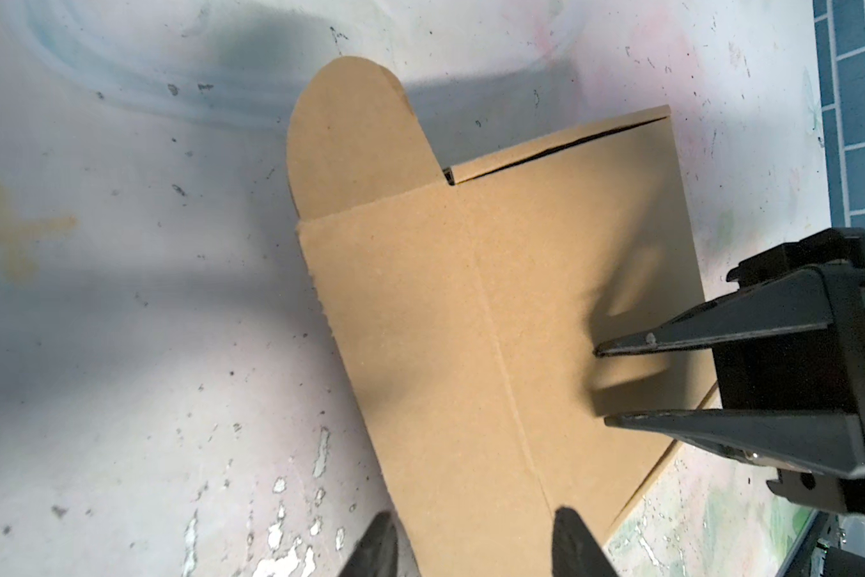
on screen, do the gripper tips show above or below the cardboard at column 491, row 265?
In the camera image, the gripper tips are below the cardboard at column 491, row 265.
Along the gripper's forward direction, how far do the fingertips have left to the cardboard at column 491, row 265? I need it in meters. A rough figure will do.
The gripper's remaining advance to be level with the cardboard is 0.07 m.
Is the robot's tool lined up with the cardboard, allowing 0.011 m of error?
no
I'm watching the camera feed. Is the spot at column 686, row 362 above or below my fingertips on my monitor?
The spot at column 686, row 362 appears above the fingertips in the picture.
